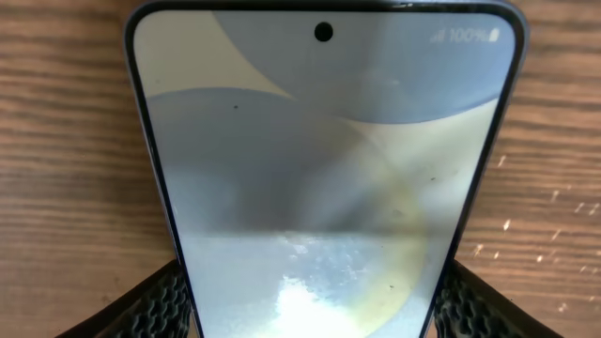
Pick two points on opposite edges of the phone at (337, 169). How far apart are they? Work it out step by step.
Physical size ≈ 7.6 cm
Endpoints: (154, 169), (483, 169)
Apparent size = 483 - 154 = 329 px
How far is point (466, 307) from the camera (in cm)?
7.8
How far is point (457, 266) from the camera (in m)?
0.085
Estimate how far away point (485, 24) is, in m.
0.055
